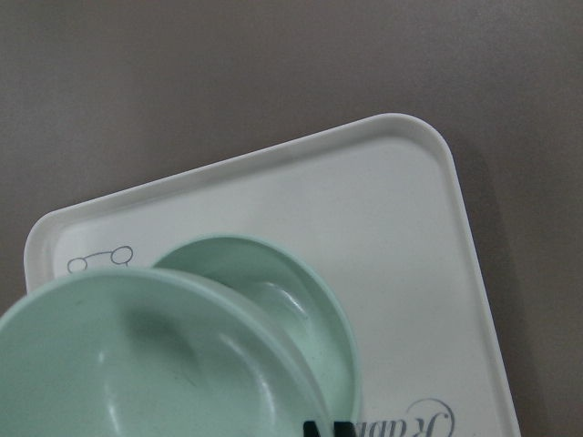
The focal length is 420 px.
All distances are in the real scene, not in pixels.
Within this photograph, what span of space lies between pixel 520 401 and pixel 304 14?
0.256 m

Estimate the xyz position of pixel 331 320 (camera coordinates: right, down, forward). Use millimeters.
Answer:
(23, 61, 245)

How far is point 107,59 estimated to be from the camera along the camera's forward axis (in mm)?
317

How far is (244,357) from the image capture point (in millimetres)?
209

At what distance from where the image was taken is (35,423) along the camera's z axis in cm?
19.6

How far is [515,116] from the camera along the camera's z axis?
0.741 feet

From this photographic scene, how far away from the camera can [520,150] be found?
224 millimetres

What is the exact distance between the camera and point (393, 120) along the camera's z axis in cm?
23.9

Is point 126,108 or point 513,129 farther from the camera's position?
point 126,108

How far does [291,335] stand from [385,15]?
19.8cm

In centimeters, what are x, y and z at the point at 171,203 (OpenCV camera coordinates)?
(-8.3, -0.9, 29.1)

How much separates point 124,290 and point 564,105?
241mm

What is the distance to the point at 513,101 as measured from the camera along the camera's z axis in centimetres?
22.6

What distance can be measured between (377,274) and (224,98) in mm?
153

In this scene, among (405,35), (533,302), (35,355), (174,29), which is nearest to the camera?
(35,355)

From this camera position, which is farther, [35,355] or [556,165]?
[556,165]

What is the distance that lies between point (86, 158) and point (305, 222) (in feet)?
0.595

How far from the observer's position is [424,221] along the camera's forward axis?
0.236 meters

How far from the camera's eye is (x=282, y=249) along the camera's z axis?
25.8cm

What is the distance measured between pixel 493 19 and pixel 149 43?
8.98 inches

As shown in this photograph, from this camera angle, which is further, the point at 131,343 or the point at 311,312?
the point at 311,312

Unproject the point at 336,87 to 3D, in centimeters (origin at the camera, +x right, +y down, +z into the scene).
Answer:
(2.8, -8.0, 25.9)

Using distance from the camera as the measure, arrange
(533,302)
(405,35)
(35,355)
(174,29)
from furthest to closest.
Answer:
(174,29)
(405,35)
(533,302)
(35,355)
